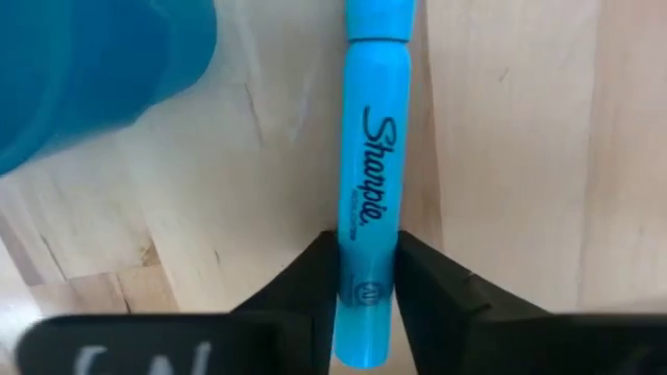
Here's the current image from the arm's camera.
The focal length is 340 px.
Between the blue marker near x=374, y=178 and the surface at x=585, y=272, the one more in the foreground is the blue marker near x=374, y=178.
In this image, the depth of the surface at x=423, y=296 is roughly 7.7 cm.
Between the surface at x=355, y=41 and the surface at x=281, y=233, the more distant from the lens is the surface at x=281, y=233.
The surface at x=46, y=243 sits 10.0 cm from the camera.
